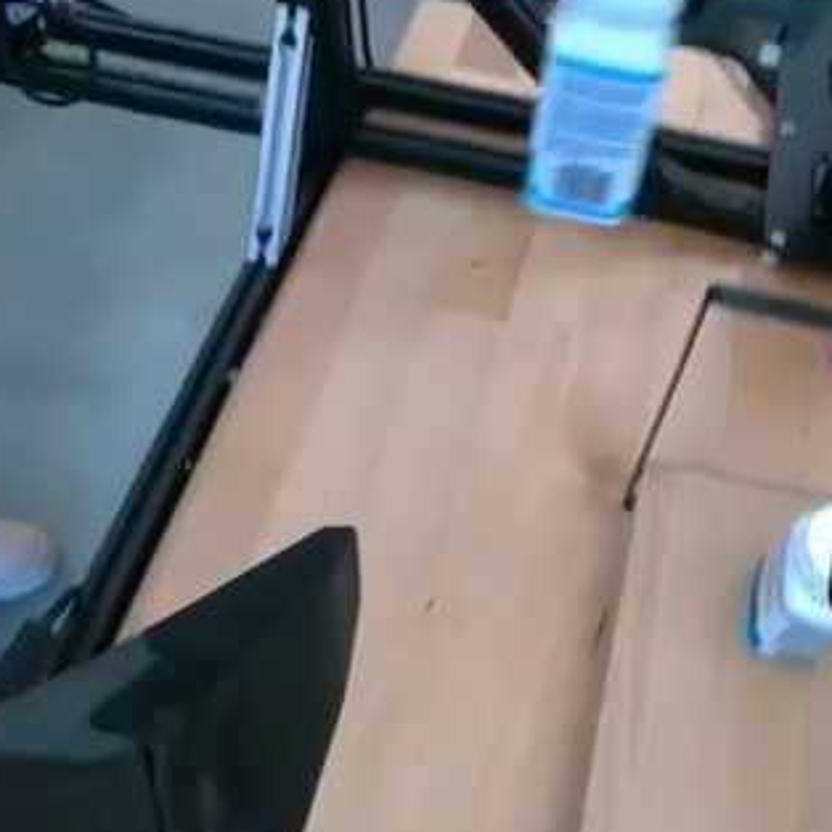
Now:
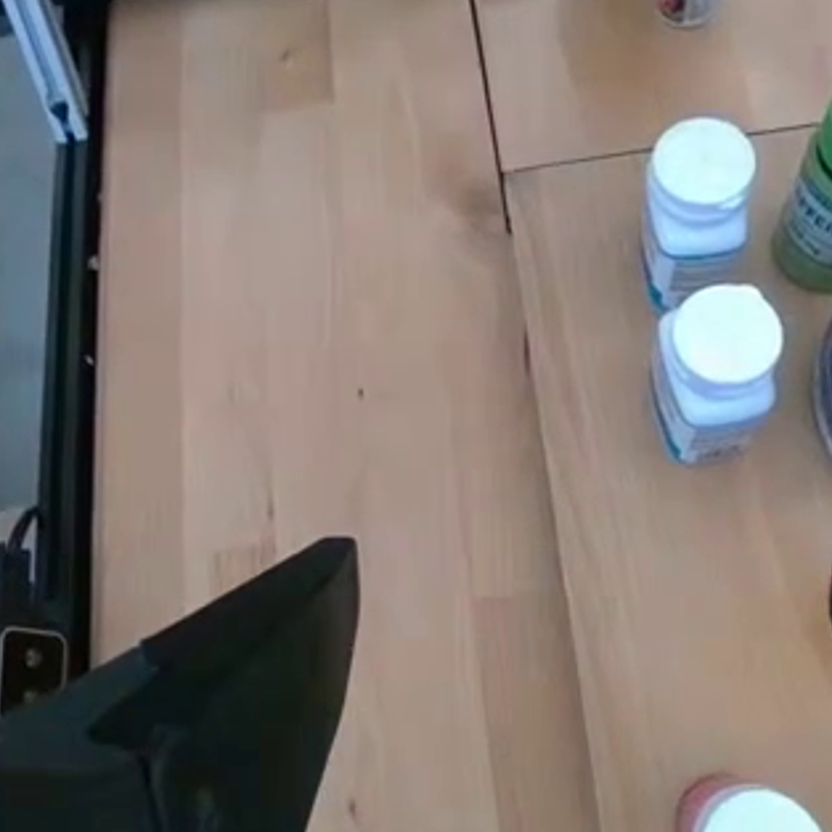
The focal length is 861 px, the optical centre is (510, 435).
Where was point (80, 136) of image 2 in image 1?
[270, 262]
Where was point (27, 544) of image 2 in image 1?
[57, 624]
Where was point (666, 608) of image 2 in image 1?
out of view
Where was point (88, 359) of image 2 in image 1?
[188, 463]
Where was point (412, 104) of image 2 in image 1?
[575, 352]
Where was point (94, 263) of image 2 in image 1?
[232, 377]
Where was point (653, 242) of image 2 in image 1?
[778, 593]
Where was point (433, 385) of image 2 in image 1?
[502, 625]
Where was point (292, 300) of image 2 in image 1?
[400, 488]
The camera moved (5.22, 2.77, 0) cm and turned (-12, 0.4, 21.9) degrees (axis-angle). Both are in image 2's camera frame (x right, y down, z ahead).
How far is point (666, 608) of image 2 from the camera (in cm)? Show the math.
Match in image 1: out of view, so can't triangulate
Depth by eye ~ 36.2 cm
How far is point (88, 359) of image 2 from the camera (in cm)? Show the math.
Match in image 1: (188, 463)
Lens distortion: small
Without the rotation = (188, 463) rotated by (12, -0.4, -21.9) degrees = (181, 406)
Parallax in x = 181 - 88 = 93 px
Pixels from centre = 181 - 510 = -329 px
Depth = (focal length * move right - pixels from centre * move ahead) / parallax = (861 * 5.22 - (-329) * 0) / 93 = (4494.42 - 0) / 93 = 4494.42 / 93 = 48.3 cm
